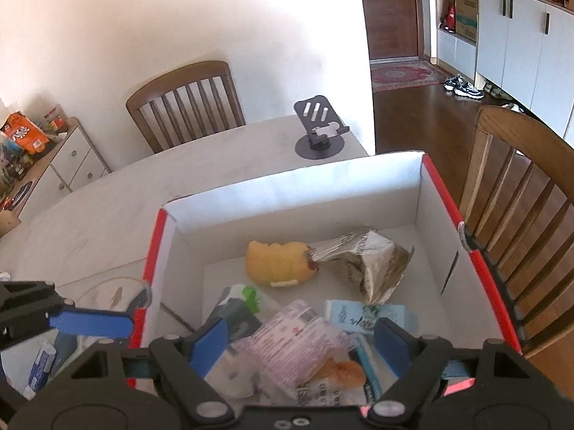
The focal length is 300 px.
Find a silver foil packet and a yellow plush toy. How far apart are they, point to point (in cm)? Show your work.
Silver foil packet: at (372, 262), depth ≈ 27.4 cm
Yellow plush toy: at (275, 265), depth ≈ 30.5 cm
Offset across the image ≈ 9.2 cm
Depth offset = 30.5 − 27.4 = 3.1 cm
Total distance = √(offset across the image² + depth offset²) = √(9.2² + 3.1²) = 9.7 cm
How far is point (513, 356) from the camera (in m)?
0.070
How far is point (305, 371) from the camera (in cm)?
21.7
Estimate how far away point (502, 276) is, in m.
0.611
